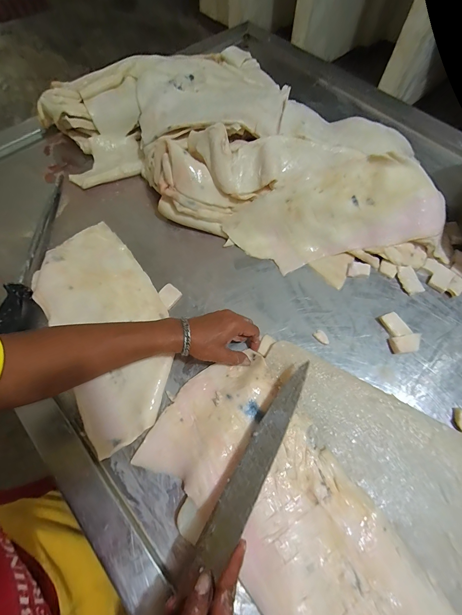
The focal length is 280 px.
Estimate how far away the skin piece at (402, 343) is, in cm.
46.3
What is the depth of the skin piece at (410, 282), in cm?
51.6
